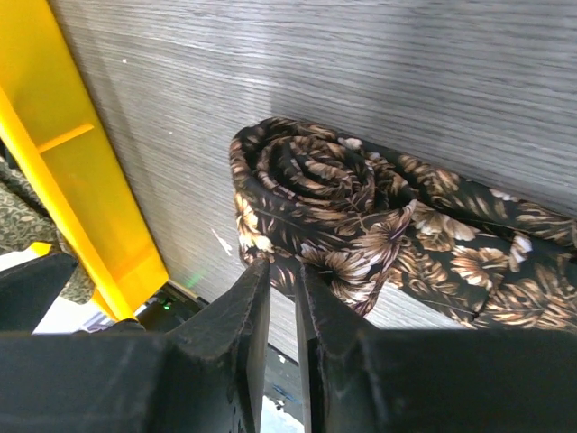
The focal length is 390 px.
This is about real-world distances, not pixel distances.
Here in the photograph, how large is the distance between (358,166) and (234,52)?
0.072 metres

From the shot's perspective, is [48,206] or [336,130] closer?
[336,130]

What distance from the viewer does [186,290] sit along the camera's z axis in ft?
1.238

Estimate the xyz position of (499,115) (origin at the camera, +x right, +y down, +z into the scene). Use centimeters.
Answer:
(6.0, -2.8, 11.0)

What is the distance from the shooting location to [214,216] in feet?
0.831

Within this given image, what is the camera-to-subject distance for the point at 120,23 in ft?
0.654

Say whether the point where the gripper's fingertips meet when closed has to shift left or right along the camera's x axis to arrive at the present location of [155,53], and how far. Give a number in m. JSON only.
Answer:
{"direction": "left", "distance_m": 0.064}

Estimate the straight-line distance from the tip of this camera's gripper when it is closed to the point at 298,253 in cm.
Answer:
2.2

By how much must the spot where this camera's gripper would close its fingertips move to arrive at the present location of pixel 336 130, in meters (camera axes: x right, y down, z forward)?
(0.021, -0.053, 0.001)

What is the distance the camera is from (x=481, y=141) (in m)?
0.117

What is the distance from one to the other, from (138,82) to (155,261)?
0.601 ft

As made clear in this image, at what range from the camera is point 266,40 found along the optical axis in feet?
0.482

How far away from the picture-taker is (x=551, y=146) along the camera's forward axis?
0.106 metres

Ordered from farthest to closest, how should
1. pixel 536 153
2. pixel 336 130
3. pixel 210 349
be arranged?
pixel 336 130 → pixel 536 153 → pixel 210 349

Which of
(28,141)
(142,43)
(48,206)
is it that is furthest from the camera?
(48,206)

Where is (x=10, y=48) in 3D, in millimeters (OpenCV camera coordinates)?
(-155, -94, 216)

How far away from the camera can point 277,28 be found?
14.1 centimetres

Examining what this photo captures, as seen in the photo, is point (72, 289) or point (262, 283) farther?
point (72, 289)

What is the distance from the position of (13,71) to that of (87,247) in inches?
4.82

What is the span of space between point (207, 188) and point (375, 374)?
214mm

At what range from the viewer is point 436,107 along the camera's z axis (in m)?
0.120

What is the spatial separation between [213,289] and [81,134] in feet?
0.508

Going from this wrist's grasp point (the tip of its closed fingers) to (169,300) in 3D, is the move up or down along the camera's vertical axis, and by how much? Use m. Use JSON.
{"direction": "down", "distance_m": 0.064}

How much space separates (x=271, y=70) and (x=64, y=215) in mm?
188

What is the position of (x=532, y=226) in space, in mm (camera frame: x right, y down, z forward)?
(72, 3, 114)

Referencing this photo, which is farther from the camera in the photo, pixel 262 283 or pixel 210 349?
pixel 262 283

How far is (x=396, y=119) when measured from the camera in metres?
0.131
